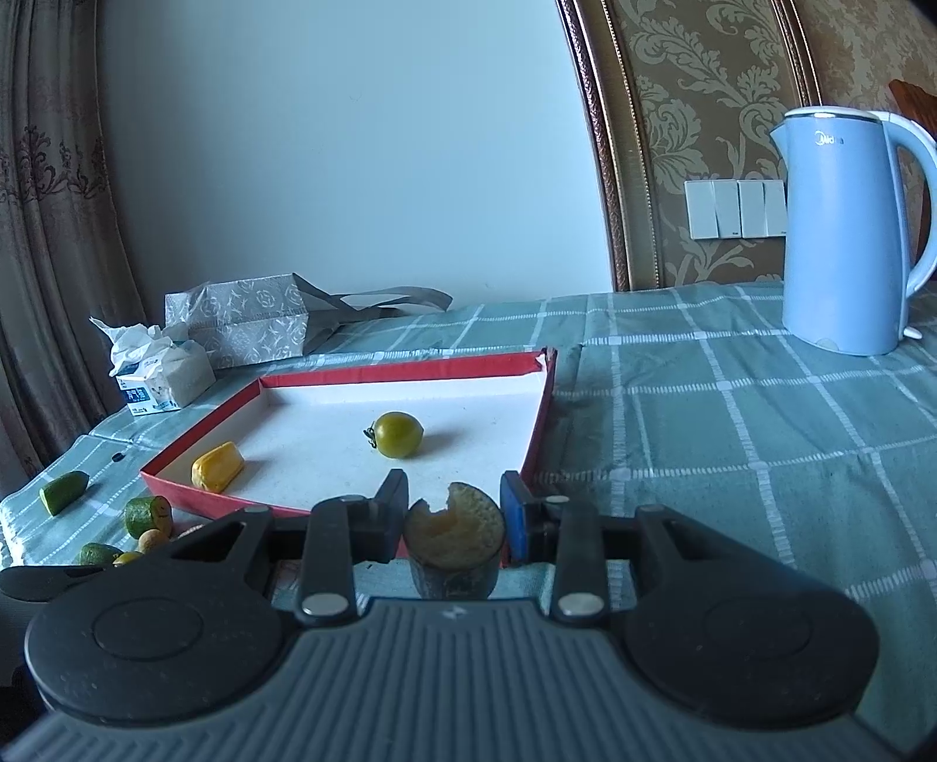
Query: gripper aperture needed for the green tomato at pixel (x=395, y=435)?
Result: 3.5 centimeters.
